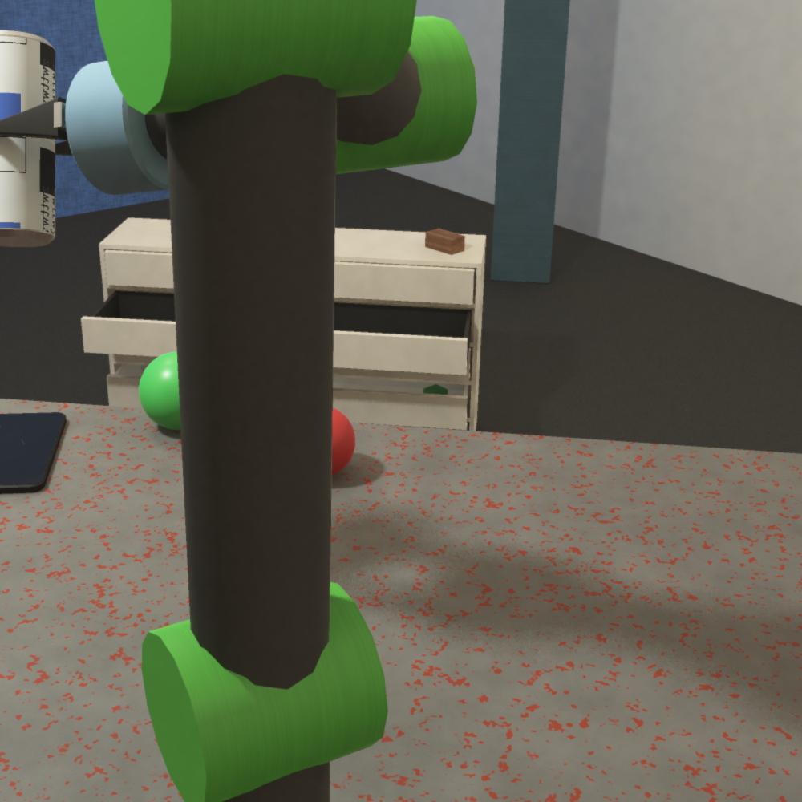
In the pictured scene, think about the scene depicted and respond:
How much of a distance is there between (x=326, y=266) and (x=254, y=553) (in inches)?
4.95

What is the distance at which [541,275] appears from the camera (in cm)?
367.2

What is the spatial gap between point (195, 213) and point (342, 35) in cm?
8.5

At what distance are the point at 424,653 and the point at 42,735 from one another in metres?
0.26

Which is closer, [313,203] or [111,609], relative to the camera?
[313,203]

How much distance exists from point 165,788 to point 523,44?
2.98m

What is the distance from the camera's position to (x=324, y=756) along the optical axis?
0.57m

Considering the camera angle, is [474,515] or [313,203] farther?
[474,515]

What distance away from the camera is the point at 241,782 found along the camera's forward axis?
1.789 feet

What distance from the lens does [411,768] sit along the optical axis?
0.74 meters

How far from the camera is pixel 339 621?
57.1 cm

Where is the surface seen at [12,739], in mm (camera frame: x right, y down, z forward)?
(-243, 211, 762)

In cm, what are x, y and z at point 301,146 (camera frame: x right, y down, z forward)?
(-3.6, -9.2, 44.1)

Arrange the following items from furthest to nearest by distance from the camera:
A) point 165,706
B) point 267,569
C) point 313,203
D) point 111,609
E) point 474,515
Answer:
point 474,515
point 111,609
point 165,706
point 267,569
point 313,203

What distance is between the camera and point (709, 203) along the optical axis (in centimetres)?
372.1

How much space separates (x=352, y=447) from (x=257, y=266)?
620 millimetres

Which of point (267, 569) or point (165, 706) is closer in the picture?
point (267, 569)

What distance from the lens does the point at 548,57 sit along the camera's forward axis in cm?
340.7

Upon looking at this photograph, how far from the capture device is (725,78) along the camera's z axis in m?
3.56

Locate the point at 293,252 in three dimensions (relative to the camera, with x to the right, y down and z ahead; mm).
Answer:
(-40, -56, 456)

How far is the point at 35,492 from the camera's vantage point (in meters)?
1.05

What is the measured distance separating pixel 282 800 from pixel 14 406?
0.73 metres

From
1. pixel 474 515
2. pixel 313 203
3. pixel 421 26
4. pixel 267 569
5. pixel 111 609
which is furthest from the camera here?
pixel 474 515
